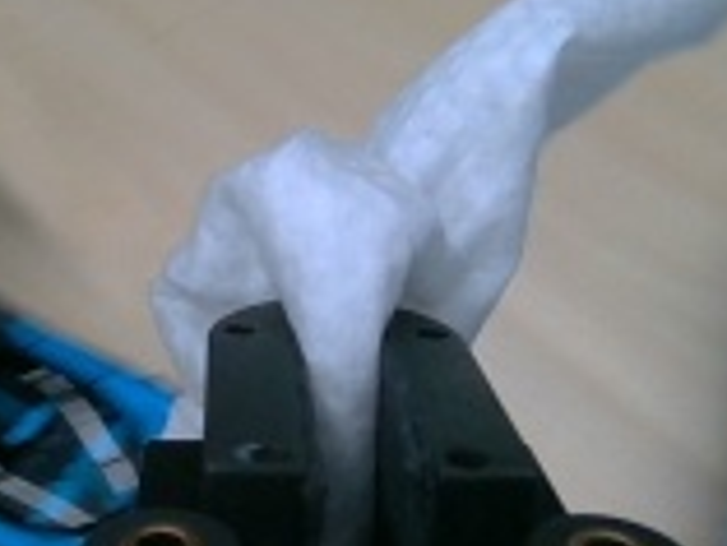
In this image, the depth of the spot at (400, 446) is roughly 8.0 centimeters.
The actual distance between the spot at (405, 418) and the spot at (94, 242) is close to 26.0 centimeters.
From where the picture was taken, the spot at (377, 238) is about 9.6 centimeters away.
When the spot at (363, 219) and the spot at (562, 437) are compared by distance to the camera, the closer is the spot at (363, 219).
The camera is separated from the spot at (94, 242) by 32.2 centimeters.
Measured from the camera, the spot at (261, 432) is 7.5 centimeters away.
